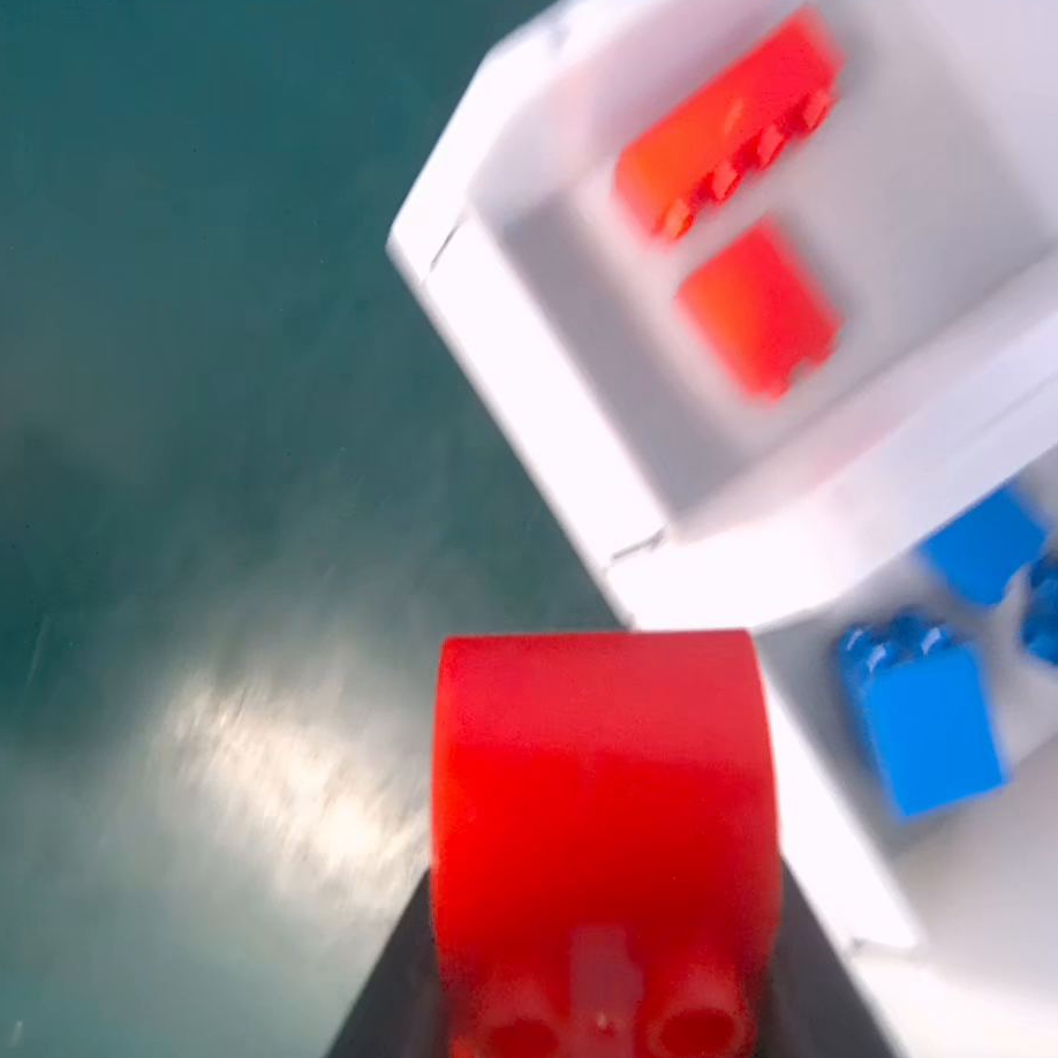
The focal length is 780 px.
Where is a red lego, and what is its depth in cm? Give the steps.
Position in the image: (604, 792)
Endpoints: (432, 902), (781, 891)
Size in pixels = √((781 - 432)² + (902 - 891)²) = 349 px
Real size ≈ 3.2 cm
Distance = focal length × real size / size in pixels = 780 × 3.2 / 349 = 7.2 cm
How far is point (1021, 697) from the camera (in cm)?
24.8
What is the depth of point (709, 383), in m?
0.244
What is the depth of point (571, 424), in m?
0.204
